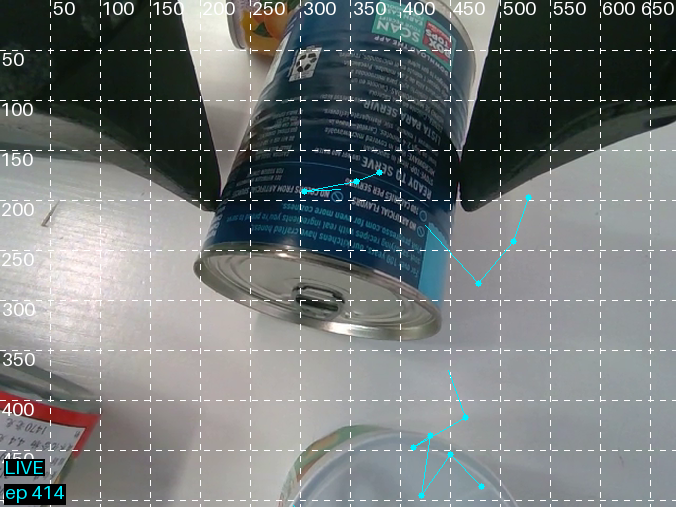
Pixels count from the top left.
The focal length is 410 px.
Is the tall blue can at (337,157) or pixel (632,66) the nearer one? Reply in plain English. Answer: Of the two, the tall blue can at (337,157) and pixel (632,66), the one nearest the camera is pixel (632,66).
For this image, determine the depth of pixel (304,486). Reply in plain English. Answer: Measured from the camera, pixel (304,486) is 104 millimetres away.
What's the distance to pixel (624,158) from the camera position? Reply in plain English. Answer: Pixel (624,158) sits 236 millimetres from the camera.
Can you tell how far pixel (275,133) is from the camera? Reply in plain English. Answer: Relative to the camera, pixel (275,133) sits at a depth of 121 millimetres.
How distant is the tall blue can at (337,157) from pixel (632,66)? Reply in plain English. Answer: In the real scene, pixel (632,66) and the tall blue can at (337,157) are separated by 67 millimetres, point to point.
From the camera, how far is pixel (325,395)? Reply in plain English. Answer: Measured from the camera, pixel (325,395) is 173 millimetres away.
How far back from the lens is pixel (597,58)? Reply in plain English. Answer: Looking through the camera, pixel (597,58) is about 71 millimetres away.
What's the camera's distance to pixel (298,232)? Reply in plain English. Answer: Looking through the camera, pixel (298,232) is about 107 millimetres away.
